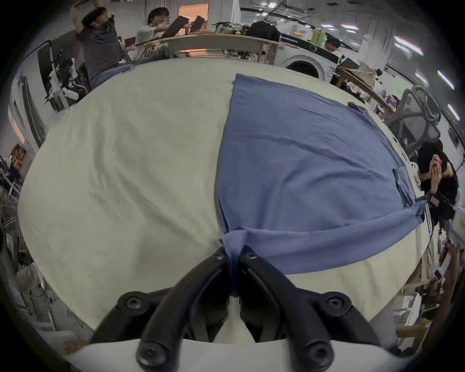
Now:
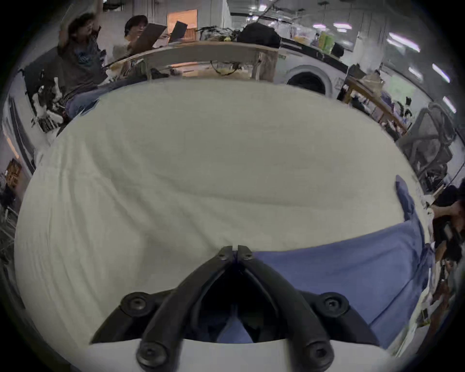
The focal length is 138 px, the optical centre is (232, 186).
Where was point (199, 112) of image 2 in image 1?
[223, 68]
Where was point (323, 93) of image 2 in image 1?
[318, 78]
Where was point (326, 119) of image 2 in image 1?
[306, 82]
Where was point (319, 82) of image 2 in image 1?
[313, 69]
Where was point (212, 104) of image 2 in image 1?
[231, 66]
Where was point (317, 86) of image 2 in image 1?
[312, 73]
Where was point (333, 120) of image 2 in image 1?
[312, 83]
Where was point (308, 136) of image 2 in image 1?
[288, 82]
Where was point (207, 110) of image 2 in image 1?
[228, 68]
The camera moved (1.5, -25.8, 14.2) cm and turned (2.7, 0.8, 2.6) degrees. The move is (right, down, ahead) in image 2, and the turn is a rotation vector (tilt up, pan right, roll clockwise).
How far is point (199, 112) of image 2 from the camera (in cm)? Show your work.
In image 1: (223, 68)
Lens distortion: too large to triangulate
Depth ≈ 26.5 cm
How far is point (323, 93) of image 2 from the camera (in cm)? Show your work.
In image 1: (318, 78)
Lens distortion: too large to triangulate
Depth ≈ 77.7 cm
